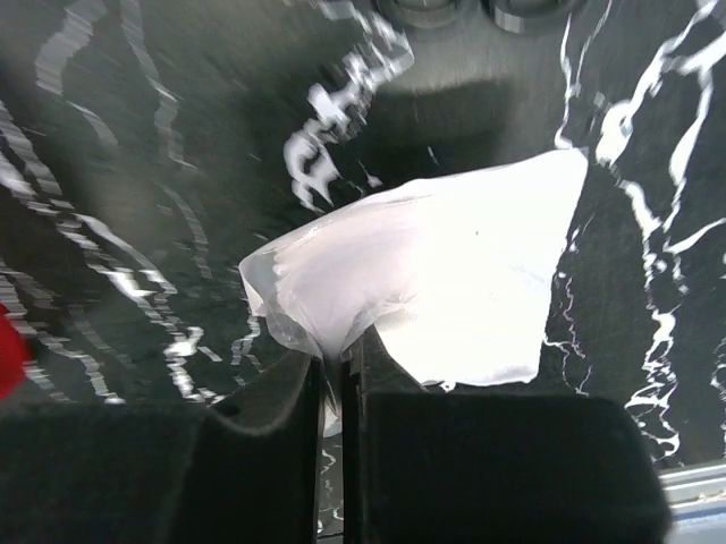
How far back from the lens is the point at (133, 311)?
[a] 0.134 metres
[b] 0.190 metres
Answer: [b] 0.190 metres
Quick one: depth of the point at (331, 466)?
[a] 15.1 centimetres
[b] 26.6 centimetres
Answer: [b] 26.6 centimetres
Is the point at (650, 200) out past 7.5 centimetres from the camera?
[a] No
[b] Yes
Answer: [b] Yes
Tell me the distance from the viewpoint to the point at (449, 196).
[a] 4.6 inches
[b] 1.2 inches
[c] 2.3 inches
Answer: [a] 4.6 inches
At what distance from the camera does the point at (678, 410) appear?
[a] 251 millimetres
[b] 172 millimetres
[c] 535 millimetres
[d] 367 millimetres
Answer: [a] 251 millimetres
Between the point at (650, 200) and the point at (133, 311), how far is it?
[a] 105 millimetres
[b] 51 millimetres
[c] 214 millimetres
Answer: [c] 214 millimetres
